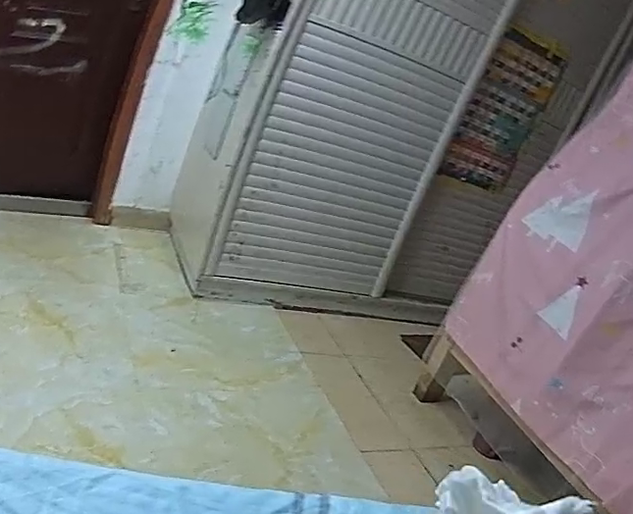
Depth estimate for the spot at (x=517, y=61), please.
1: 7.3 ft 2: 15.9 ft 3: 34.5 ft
1

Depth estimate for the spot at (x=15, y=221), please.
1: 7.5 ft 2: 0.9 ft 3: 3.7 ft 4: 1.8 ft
1

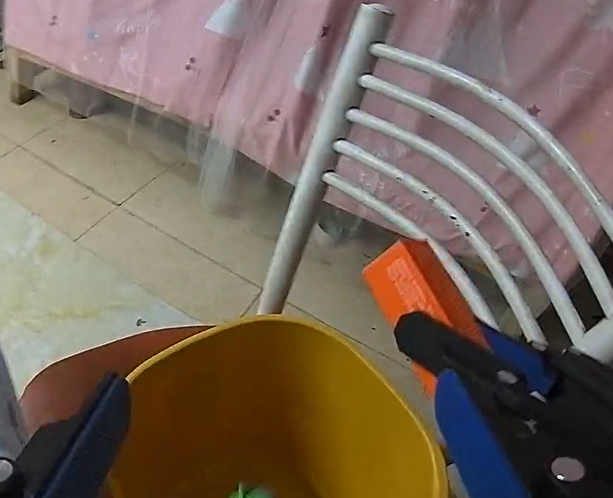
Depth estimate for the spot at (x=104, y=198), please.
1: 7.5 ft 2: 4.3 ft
2

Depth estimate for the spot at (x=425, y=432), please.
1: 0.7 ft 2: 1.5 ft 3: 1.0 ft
3

